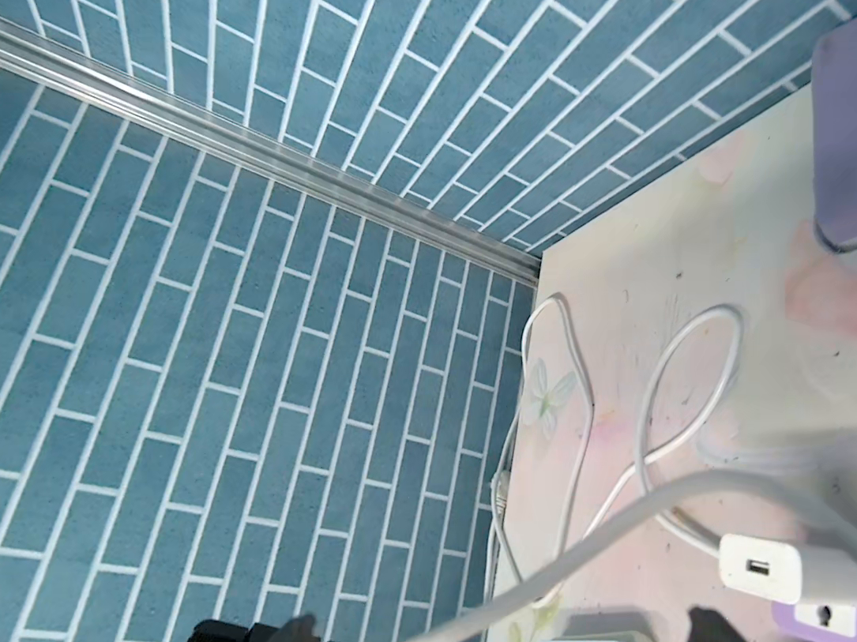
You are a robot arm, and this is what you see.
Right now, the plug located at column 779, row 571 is 23.2 centimetres from the gripper tips.
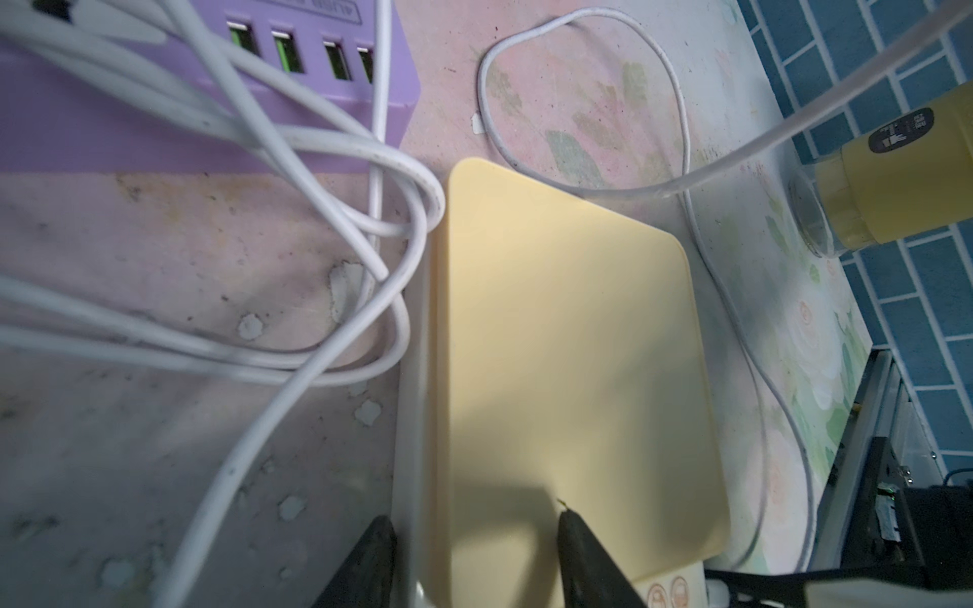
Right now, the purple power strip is 12.7 centimetres from the gripper tips.
